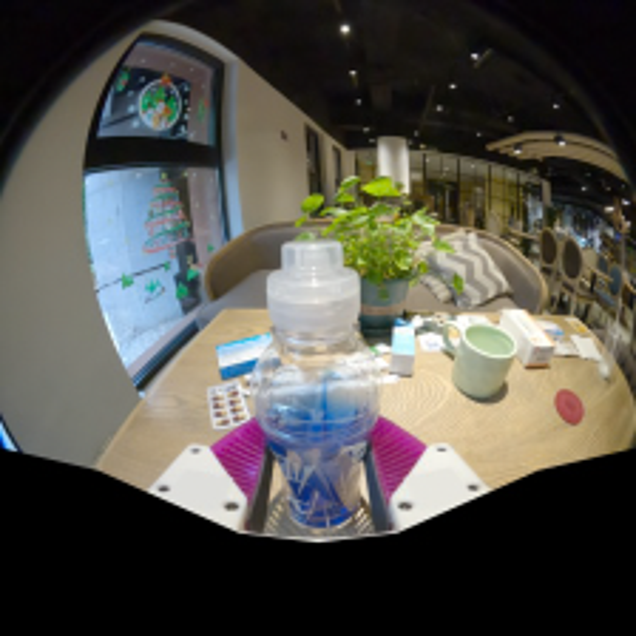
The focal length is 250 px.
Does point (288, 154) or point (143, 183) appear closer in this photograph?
point (143, 183)

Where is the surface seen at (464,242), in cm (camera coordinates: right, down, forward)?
(81.6, -41.7, 118.3)

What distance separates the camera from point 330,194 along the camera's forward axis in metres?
4.445

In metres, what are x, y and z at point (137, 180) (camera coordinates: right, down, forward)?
(-0.843, -0.632, 0.765)

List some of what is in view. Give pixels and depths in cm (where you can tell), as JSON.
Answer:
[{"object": "clear plastic water bottle", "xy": [313, 384]}, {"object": "light wooden table", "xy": [484, 427], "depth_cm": 25.4}, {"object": "patterned card", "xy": [225, 410], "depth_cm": 32.0}, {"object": "small red disc", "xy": [569, 407]}, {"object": "pale green cup", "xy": [486, 359], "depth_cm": 27.5}, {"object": "blue box", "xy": [245, 353], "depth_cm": 40.6}]

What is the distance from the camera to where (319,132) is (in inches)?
139.74

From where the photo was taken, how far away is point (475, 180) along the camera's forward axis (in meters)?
4.512

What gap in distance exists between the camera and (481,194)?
4.620 meters

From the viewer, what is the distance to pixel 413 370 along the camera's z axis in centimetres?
38.2

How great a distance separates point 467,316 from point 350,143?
589.7cm

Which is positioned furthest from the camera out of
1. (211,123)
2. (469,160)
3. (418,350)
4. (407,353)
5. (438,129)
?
(469,160)

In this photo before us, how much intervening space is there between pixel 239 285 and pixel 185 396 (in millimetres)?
1065

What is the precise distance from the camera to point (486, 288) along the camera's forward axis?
1066 millimetres

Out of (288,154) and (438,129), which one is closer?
(288,154)

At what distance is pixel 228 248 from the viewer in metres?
1.271

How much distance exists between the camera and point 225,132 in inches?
51.87

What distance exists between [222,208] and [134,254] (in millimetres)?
874

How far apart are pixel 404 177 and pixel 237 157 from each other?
3.987 meters
